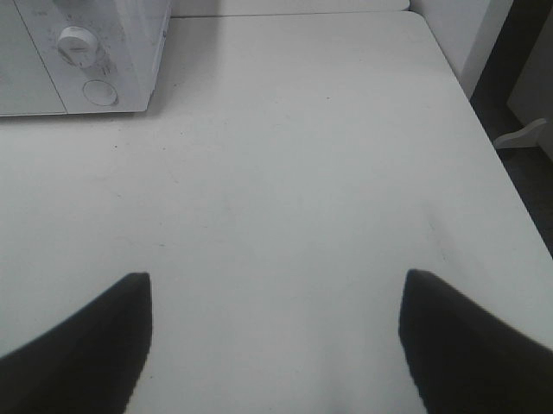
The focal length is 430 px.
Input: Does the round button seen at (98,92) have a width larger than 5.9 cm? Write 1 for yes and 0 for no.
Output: 0
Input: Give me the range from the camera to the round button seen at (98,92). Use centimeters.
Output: ~49.3 cm
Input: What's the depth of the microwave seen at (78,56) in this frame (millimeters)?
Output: ~439 mm
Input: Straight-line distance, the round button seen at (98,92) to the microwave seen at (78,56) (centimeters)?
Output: ~5.9 cm
